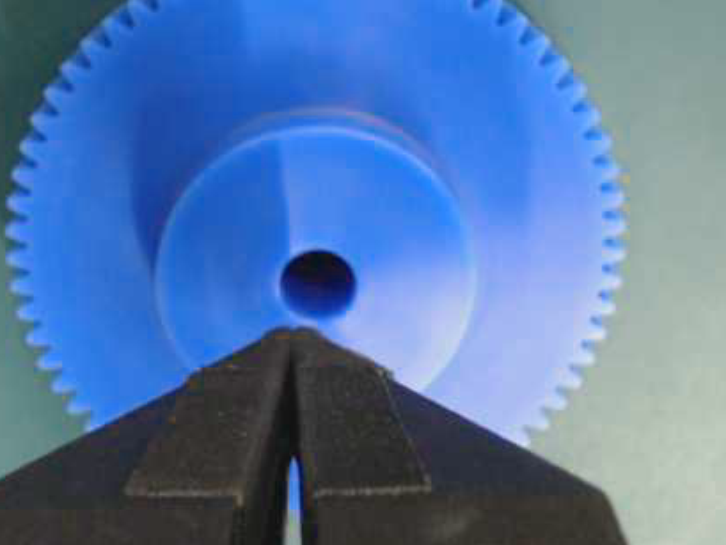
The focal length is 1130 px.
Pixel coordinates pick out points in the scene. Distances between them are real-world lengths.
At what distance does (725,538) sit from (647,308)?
5.6 cm

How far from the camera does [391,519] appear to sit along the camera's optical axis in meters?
0.093

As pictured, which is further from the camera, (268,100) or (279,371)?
(268,100)

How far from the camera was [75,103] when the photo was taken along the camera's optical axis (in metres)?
0.178

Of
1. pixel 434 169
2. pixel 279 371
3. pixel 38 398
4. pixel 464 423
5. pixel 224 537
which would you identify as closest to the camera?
pixel 224 537

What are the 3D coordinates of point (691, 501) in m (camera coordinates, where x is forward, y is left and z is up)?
(0.227, -0.066, -0.046)

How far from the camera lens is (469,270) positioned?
0.181m

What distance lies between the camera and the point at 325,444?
0.362ft

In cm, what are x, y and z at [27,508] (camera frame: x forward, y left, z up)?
(9.4, 2.8, -2.0)

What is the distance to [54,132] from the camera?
179 mm

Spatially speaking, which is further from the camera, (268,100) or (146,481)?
(268,100)

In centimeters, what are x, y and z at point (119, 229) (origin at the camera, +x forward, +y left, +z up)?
(18.4, 4.0, 0.7)

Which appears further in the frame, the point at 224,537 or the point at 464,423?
the point at 464,423

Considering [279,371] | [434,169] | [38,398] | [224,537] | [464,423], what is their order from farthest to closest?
[38,398]
[434,169]
[279,371]
[464,423]
[224,537]

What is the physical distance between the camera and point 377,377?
134mm

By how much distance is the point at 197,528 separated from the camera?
0.095m

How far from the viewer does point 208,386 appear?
13.2 cm

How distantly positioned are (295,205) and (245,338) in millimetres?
24

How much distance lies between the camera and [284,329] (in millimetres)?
161

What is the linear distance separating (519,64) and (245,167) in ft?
0.150

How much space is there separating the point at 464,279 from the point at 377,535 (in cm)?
9.4

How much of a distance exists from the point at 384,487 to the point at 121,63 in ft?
0.331
